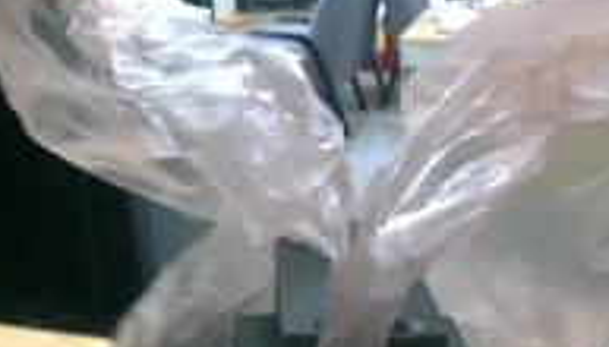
I'd like to know the distance between the point at <361, 102> and the point at <4, 342>. [cm]
Answer: 333 centimetres.
Tell me the distance from the camera to the point at <55, 247>. [cm]
Answer: 153 centimetres.
Distance between the point at <36, 178> and the point at <55, 247> please
[cm]
Answer: 17 centimetres.
Check: the point at <4, 342> nearer than 100 centimetres to camera? Return a boolean.
Answer: True
Is the point at <36, 178> set back farther from the camera than the point at <361, 102>? Return a boolean.
Answer: False
